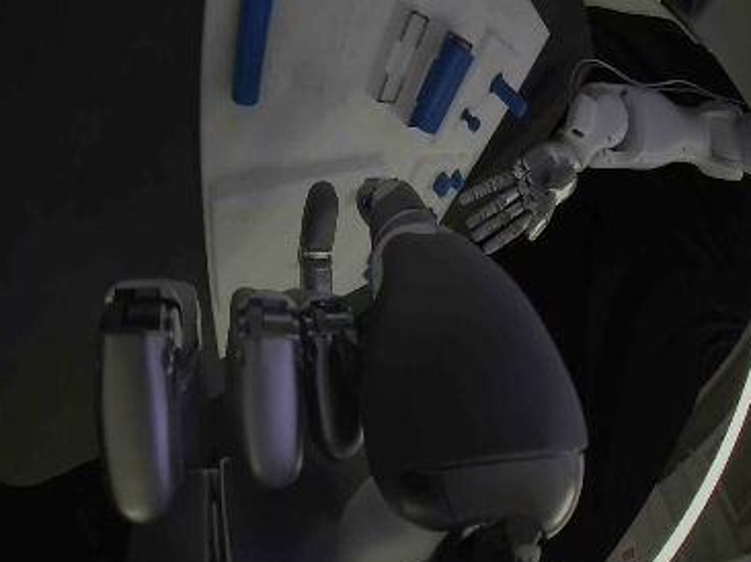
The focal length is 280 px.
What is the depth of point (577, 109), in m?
0.315
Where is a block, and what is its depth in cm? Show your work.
Pixel: (444, 78)
Opposite edges: (419, 128), (463, 40)
Size in the image = √((463 − 419)² + (128 − 40)²) = 98 px
Physical size ≈ 6.4 cm
Depth = focal length × physical size / size in the image = 280 × 6.4 / 98 = 18.3 cm
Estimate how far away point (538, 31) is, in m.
0.260
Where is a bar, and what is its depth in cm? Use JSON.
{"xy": [253, 39], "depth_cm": 10.0}
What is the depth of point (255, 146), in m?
0.160
